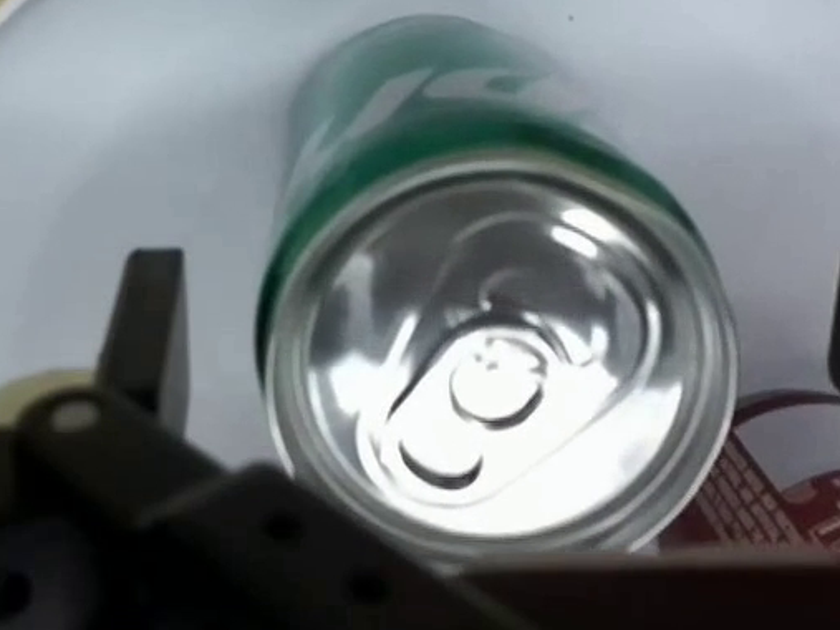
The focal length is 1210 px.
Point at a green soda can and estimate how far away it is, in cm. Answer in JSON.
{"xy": [497, 335], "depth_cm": 13.8}
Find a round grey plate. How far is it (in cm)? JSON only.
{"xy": [822, 90], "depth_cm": 23.5}
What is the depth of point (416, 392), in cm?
14.0
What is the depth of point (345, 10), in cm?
23.2
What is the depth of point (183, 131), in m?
0.239
